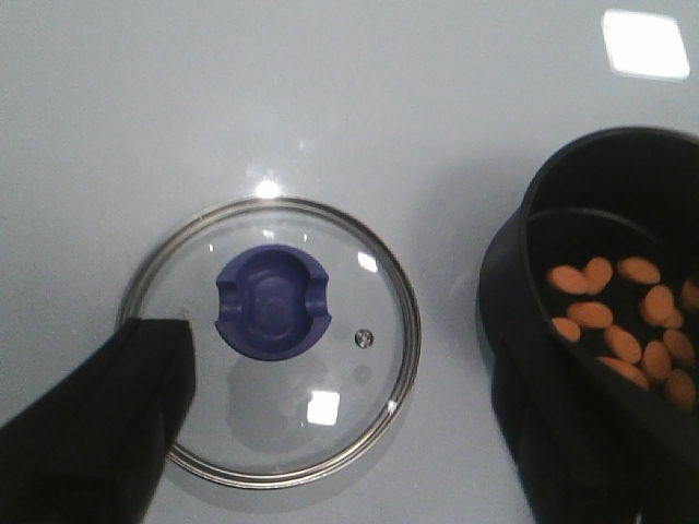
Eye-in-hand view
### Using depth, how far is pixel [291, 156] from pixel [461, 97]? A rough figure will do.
14cm

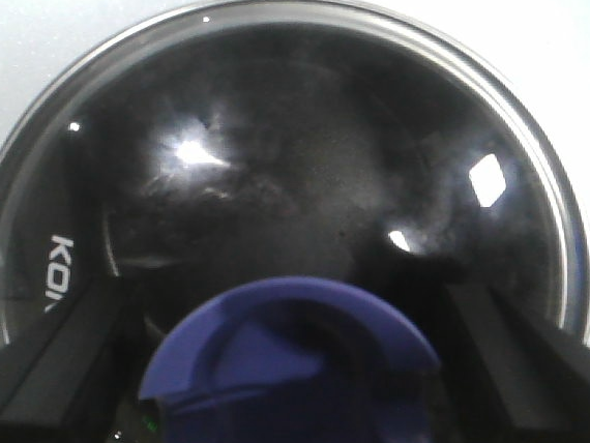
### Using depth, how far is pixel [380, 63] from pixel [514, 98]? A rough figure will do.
4cm

